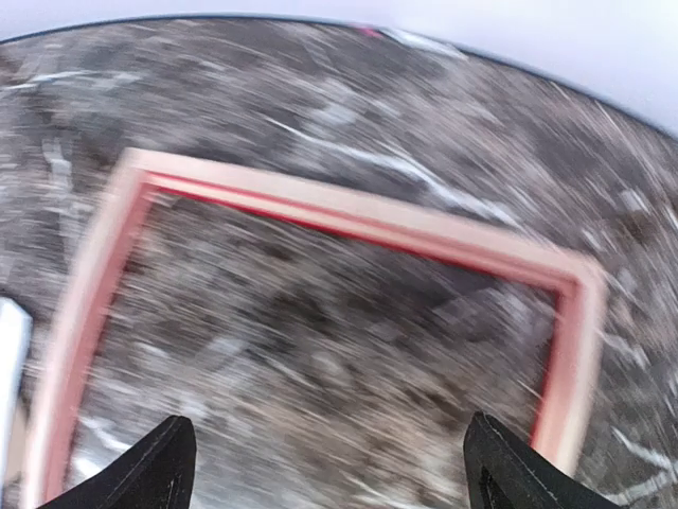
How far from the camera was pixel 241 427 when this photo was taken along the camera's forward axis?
192 millimetres

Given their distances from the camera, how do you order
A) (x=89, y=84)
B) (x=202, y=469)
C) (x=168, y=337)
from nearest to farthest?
(x=202, y=469) → (x=168, y=337) → (x=89, y=84)

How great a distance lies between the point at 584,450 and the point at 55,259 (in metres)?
0.41

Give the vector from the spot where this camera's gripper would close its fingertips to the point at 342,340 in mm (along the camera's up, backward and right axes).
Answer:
(3, -111, 7)

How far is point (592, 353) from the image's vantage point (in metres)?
0.19

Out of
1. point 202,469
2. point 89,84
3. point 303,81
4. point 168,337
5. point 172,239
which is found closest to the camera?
point 202,469

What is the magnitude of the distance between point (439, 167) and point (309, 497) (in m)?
0.23

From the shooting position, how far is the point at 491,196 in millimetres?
226

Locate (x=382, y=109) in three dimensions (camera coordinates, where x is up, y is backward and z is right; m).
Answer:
(0.107, -0.252, 0.040)

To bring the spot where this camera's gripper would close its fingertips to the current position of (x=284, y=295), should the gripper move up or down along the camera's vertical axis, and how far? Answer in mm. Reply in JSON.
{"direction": "up", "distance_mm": 28}

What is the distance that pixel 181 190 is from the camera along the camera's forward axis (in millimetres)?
242

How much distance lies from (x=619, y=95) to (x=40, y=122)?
596 millimetres

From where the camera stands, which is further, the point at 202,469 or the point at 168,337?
the point at 168,337

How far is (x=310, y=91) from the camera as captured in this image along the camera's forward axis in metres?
0.26

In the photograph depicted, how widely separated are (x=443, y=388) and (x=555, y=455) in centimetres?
9.2

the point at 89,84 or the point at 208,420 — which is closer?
the point at 208,420

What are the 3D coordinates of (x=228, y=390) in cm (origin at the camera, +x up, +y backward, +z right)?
(-8.0, -20.0, -6.0)

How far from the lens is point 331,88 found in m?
0.26

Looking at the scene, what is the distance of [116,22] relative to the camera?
32.7 centimetres

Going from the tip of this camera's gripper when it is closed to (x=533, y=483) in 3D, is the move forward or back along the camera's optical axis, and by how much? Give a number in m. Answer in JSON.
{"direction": "back", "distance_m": 0.034}

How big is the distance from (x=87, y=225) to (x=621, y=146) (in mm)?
447

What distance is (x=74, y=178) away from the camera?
25.6 cm

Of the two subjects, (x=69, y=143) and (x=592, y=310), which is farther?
(x=69, y=143)

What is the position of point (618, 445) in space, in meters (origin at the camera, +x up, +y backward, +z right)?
(-0.129, -0.168, 0.195)

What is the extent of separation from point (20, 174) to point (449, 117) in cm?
40.0

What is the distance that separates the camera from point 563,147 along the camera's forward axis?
0.771 feet

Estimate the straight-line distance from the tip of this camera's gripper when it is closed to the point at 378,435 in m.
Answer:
0.11
